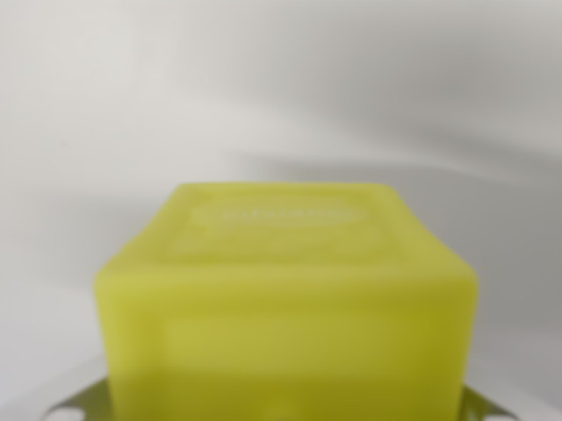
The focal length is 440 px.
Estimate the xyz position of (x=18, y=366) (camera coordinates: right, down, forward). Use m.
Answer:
(-0.108, 0.062, 0.180)

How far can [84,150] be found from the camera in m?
0.16

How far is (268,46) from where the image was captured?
0.15m

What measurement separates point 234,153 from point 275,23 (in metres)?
0.04

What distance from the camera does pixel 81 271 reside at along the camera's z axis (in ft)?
0.56

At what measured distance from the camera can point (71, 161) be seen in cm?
15.7

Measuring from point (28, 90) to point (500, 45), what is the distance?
15.7cm

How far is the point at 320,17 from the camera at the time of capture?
0.14 m

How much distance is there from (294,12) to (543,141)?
0.315 ft

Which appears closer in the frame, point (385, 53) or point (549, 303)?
point (385, 53)

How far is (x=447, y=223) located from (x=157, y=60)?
0.12 metres

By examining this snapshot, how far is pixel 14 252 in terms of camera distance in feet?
0.55

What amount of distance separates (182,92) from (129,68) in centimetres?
1.8

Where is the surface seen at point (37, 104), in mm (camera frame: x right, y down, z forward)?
(-85, -36, 151)

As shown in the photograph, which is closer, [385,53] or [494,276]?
[385,53]

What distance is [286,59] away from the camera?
14.8 centimetres

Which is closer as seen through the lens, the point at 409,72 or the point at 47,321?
the point at 409,72

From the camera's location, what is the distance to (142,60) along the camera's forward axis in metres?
0.15

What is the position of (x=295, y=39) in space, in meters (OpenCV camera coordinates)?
(0.002, -0.056, 0.146)

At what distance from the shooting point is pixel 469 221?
0.538 ft
